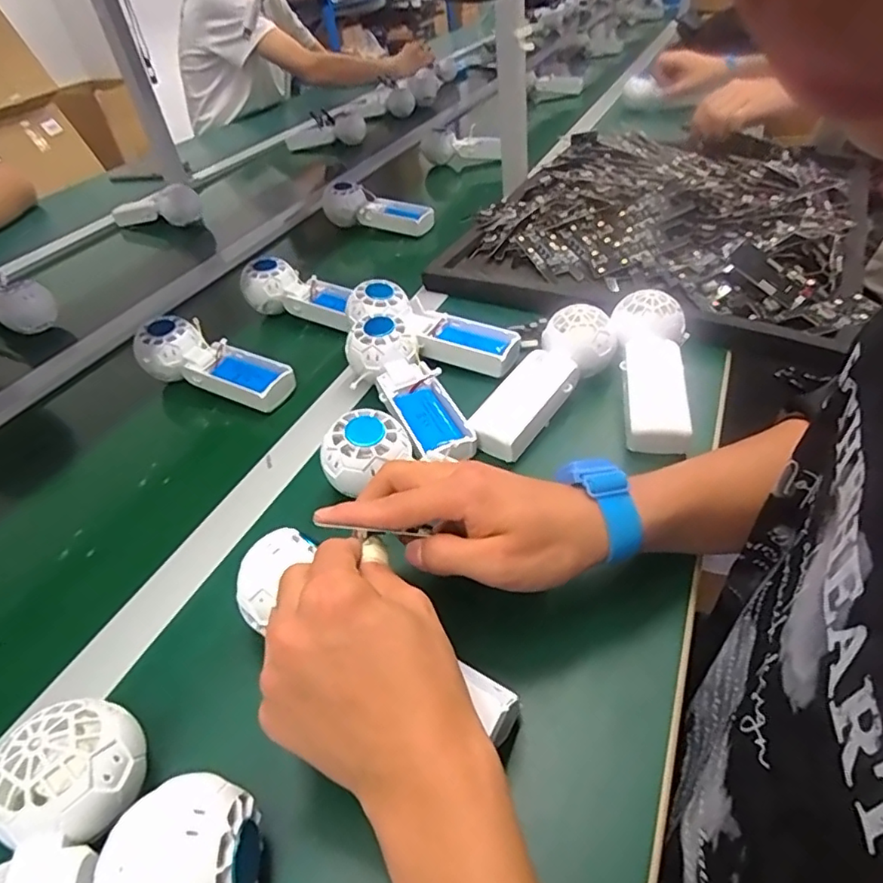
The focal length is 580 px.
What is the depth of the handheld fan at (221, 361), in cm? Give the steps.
Edge pixels: (134, 336), (296, 386)
Physical size ≈ 16.4 cm
Size in the image = √((296 - 134)² + (386 - 336)²) = 170 px
Depth = focal length · physical size / size in the image = 580 · 16.4 / 170 = 56.0 cm
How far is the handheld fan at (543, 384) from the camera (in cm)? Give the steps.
Edge pixels: (607, 315), (479, 449)
Physical size ≈ 15.7 cm
Size in the image = √((607 - 479)² + (449 - 315)²) = 185 px
Depth = focal length · physical size / size in the image = 580 · 15.7 / 185 = 49.2 cm
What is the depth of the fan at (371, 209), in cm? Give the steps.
Edge pixels: (321, 200), (434, 221)
Physical size ≈ 16.7 cm
Size in the image = √((434 - 321)² + (221 - 200)²) = 115 px
Depth = focal length · physical size / size in the image = 580 · 16.7 / 115 = 84.2 cm
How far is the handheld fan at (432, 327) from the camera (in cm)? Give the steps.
Edge pixels: (349, 333), (519, 335)
Physical size ≈ 16.3 cm
Size in the image = √((519 - 349)² + (335 - 333)²) = 170 px
Depth = focal length · physical size / size in the image = 580 · 16.3 / 170 = 55.6 cm
